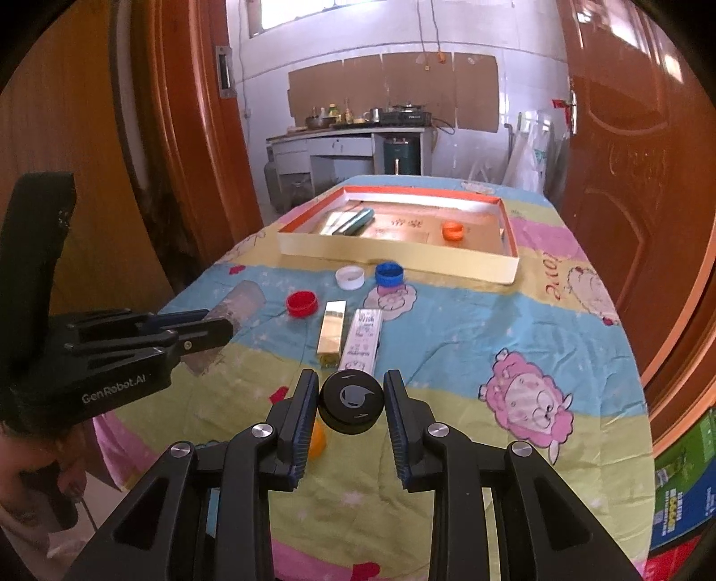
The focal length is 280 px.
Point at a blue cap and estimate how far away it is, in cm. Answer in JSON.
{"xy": [389, 273], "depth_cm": 29.7}
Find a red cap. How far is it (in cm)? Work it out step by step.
Location: (302, 303)
Opposite edges: (286, 307), (316, 300)
Span in pixels = sqrt((316 - 286)^2 + (307 - 300)^2) = 31 px
Physical span: about 3.1 cm
Distance from the camera = focal length * physical span / span in pixels = 280 * 3.1 / 31 = 28.0 cm
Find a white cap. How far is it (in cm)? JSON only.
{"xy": [349, 277], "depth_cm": 29.5}
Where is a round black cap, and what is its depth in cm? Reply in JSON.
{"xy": [351, 398], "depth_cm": 11.5}
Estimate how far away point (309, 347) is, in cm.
23.0
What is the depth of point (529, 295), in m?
0.25
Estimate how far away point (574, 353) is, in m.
0.18
